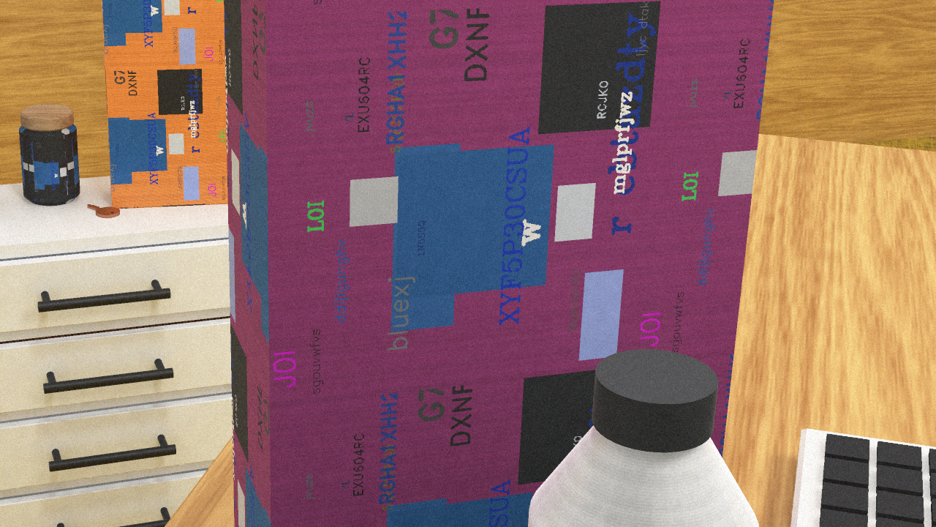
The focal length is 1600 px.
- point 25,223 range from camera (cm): 167.8
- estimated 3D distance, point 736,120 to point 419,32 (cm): 10.3
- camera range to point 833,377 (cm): 69.4
